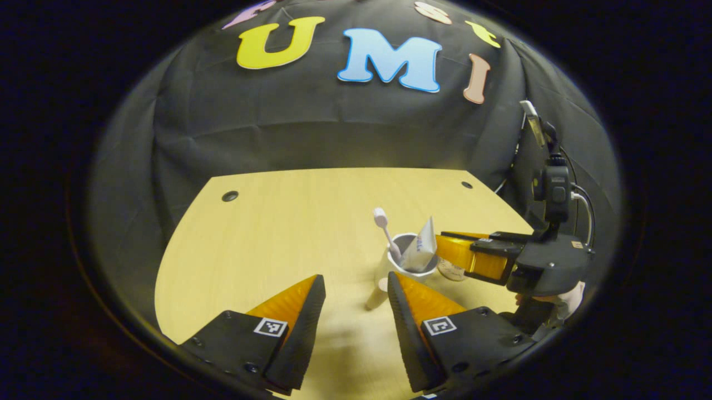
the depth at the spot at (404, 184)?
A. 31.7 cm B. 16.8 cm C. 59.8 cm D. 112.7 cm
C
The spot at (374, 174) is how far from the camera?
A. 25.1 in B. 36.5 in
A
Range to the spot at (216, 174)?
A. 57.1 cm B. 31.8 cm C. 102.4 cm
A
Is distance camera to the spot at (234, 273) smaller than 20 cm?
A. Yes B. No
B
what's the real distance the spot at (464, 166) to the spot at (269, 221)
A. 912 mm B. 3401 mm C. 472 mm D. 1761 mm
A
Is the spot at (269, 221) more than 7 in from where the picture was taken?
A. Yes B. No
A
